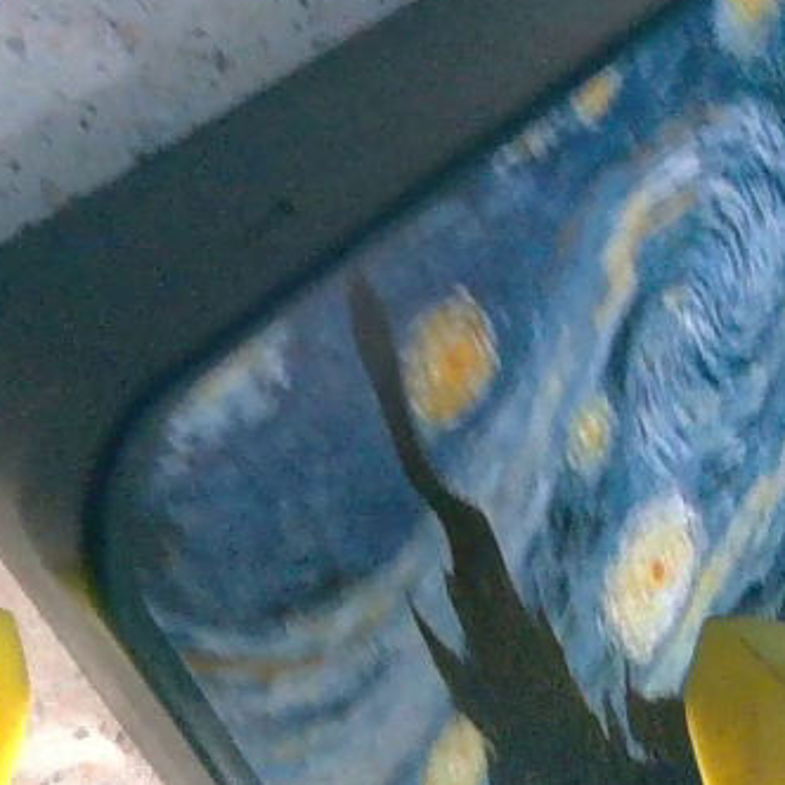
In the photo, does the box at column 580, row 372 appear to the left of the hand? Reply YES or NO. NO.
